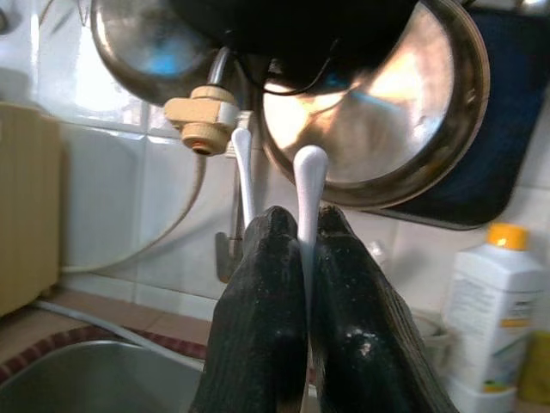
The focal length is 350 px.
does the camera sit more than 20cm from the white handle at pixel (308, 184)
no
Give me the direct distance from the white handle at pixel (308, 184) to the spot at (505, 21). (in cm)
~43.7cm
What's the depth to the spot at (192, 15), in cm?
~33.1cm
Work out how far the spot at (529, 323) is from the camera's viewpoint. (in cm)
~39.7cm
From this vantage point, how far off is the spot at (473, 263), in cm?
~40.7cm
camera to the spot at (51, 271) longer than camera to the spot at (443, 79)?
yes
